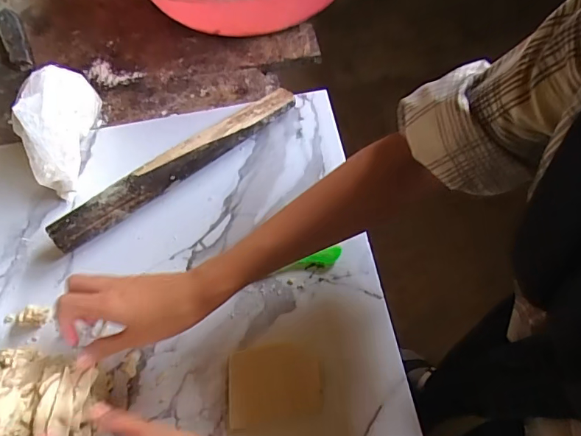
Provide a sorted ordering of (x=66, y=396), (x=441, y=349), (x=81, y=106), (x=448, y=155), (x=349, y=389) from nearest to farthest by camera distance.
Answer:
1. (x=448, y=155)
2. (x=66, y=396)
3. (x=349, y=389)
4. (x=81, y=106)
5. (x=441, y=349)

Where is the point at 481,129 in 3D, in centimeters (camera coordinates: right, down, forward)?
(12.6, -5.8, 29.3)

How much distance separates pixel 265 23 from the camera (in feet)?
1.89

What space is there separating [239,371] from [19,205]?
31.8 centimetres

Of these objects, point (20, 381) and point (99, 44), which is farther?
point (99, 44)

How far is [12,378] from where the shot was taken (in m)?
0.37

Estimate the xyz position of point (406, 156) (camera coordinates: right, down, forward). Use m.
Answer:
(0.093, -0.049, 0.355)

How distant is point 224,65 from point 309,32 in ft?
0.43

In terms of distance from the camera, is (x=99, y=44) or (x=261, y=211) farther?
(x=99, y=44)

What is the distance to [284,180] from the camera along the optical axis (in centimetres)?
51.1

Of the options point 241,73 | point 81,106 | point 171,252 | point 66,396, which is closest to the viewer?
point 66,396

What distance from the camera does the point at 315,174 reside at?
0.51 meters

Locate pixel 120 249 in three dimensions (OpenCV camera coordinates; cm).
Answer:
(-18.2, 3.4, 47.7)

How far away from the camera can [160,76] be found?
0.60m

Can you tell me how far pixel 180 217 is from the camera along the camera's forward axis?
0.49 metres

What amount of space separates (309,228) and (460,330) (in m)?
1.17

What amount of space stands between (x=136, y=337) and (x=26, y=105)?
248mm

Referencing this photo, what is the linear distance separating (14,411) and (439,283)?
1.22m

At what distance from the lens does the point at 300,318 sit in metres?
0.44

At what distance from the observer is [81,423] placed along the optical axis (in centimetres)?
36.5

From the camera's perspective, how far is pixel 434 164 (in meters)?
0.32

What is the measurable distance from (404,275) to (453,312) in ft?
0.64

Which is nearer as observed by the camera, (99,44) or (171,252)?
(171,252)
